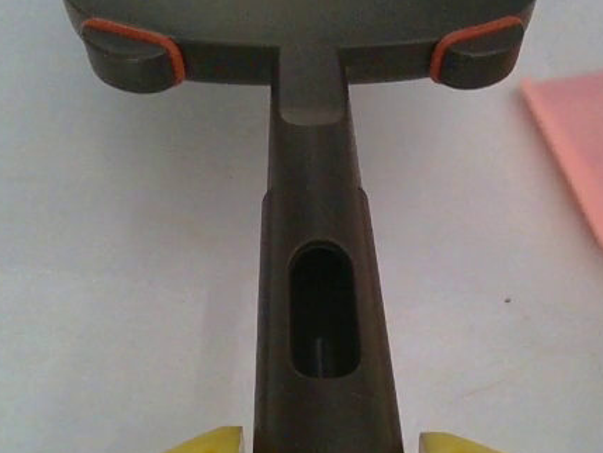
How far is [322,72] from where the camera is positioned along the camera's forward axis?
0.140 metres

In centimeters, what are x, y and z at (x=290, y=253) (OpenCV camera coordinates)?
(-0.2, 0.5, 10.8)

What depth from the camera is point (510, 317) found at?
0.250 m

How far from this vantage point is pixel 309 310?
0.345ft

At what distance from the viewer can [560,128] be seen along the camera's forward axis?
0.967 feet

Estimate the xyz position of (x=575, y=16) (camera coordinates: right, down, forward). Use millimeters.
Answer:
(169, -129, 336)

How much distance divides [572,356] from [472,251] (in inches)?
2.70

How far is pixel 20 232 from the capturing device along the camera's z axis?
21.4 cm

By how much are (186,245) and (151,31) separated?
0.328ft

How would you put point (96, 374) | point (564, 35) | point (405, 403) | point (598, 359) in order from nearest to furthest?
point (96, 374) → point (405, 403) → point (598, 359) → point (564, 35)

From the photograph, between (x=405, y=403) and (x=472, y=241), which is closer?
(x=405, y=403)

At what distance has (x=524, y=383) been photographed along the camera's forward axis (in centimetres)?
24.0

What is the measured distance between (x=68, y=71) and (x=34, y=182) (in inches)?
2.08

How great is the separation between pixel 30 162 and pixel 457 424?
0.204 m

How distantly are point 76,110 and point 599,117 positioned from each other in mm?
273

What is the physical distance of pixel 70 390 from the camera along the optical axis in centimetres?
19.8

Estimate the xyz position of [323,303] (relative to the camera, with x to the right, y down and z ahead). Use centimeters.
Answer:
(0.4, 1.5, 10.6)

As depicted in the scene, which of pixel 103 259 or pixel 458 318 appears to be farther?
pixel 458 318

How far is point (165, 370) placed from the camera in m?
0.207

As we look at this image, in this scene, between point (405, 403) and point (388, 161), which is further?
point (388, 161)

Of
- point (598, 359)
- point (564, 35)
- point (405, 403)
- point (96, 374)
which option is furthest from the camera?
point (564, 35)

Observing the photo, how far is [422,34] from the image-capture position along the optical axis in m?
0.147

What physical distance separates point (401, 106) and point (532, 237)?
9.2cm
